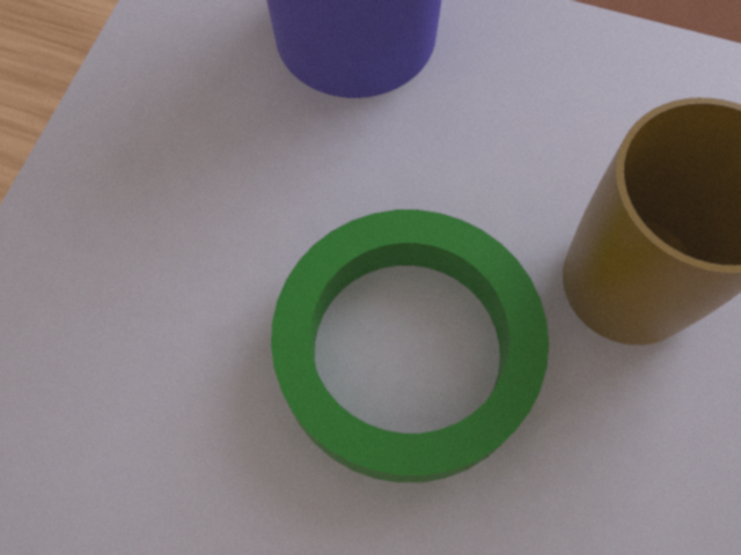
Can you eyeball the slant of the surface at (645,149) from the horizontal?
Roughly 89 deg.
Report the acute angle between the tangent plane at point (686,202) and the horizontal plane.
Roughly 87 deg.
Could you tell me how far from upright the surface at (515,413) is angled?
Roughly 90 deg.
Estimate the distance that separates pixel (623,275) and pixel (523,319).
Roughly 45 mm.
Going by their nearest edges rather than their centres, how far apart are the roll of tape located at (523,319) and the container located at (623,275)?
Roughly 17 mm.
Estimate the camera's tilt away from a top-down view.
Roughly 22 deg.
